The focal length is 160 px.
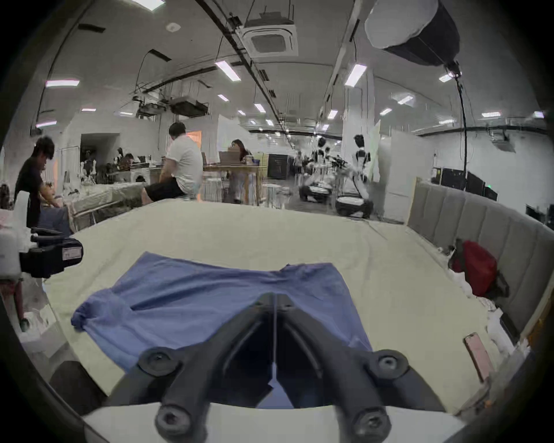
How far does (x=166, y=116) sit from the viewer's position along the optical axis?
534.8 centimetres

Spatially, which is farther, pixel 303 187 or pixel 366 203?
pixel 303 187

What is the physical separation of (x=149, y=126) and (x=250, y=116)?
4.99 metres

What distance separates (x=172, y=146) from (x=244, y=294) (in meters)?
1.68

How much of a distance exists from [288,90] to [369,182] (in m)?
6.32

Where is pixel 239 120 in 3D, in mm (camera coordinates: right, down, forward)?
(-1920, -5120, 7161)

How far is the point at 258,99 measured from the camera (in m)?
5.94

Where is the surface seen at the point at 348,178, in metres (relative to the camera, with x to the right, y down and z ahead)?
(1.609, -0.981, 3.422)

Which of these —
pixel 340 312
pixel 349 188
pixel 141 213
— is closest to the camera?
pixel 340 312

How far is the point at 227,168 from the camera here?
182.5 centimetres

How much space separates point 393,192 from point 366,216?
0.73 metres

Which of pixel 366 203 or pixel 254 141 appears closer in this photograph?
pixel 366 203

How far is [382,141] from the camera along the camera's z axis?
2.81m

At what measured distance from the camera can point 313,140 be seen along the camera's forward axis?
282.40 inches

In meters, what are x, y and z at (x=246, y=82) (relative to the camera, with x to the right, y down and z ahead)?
(-1.258, -5.821, 5.155)

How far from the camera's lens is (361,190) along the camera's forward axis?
108.67 inches

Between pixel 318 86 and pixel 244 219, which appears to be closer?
pixel 244 219

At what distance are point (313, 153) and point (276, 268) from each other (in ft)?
11.75

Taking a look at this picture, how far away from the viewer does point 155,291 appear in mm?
301

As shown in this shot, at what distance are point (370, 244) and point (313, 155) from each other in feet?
10.99

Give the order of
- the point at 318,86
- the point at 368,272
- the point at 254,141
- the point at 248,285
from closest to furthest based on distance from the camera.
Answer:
the point at 248,285 < the point at 368,272 < the point at 318,86 < the point at 254,141

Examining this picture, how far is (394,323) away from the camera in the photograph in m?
0.27

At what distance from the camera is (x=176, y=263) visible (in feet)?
1.35
